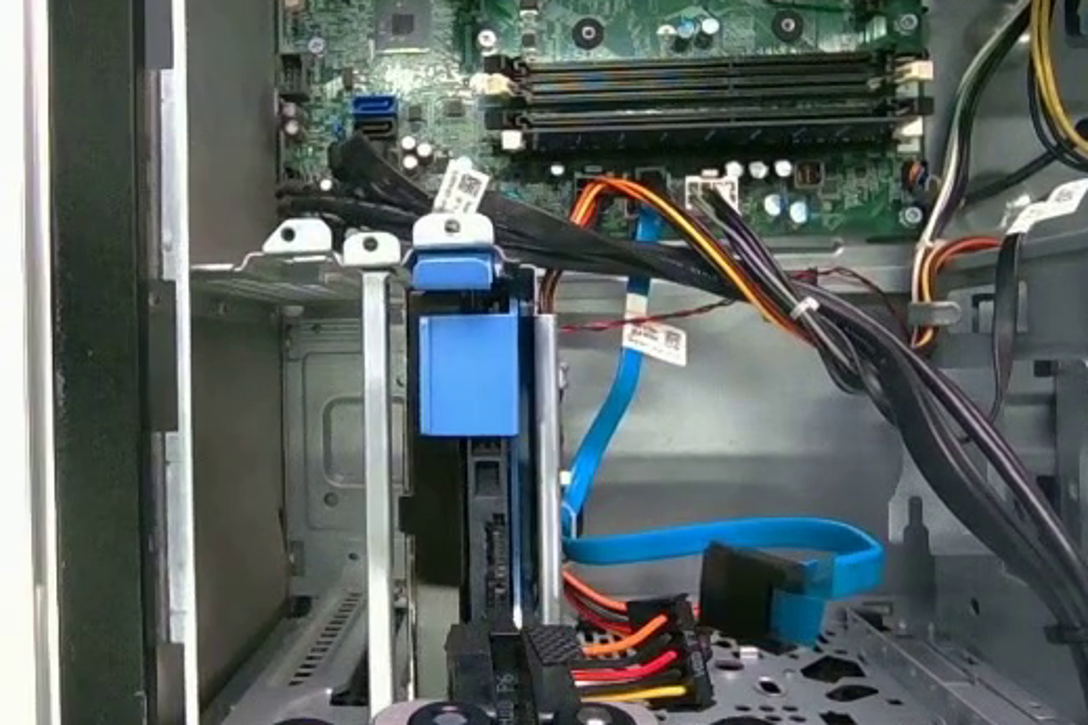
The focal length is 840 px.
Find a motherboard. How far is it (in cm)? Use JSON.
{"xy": [546, 7], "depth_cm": 31.9}
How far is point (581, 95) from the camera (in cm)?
30.8
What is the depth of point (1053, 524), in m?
0.204
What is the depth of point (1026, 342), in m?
0.250
